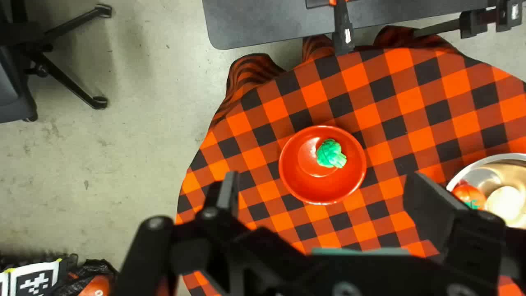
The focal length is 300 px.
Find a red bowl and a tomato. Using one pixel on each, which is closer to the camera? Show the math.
Red bowl: at (317, 190), depth ≈ 63.6 cm
Tomato: at (467, 194), depth ≈ 57.4 cm
Comparison: 57.4 < 63.6
Answer: tomato
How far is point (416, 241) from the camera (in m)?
0.658
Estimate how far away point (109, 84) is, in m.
1.576
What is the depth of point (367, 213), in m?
0.657
